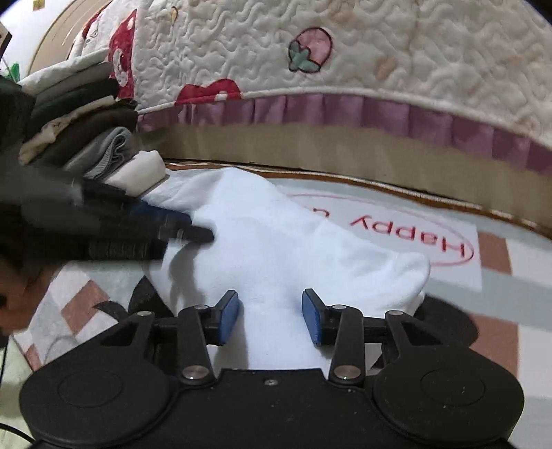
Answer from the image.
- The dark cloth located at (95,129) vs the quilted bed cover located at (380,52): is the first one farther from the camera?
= yes
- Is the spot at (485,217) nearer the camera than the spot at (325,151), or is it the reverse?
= spot at (485,217)
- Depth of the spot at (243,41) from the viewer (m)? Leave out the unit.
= 0.311
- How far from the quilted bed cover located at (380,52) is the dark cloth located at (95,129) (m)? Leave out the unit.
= 0.489
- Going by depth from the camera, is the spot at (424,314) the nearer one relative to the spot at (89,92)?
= yes
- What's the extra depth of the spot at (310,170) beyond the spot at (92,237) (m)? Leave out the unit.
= 0.310
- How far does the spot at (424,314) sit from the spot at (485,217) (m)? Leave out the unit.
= 0.202
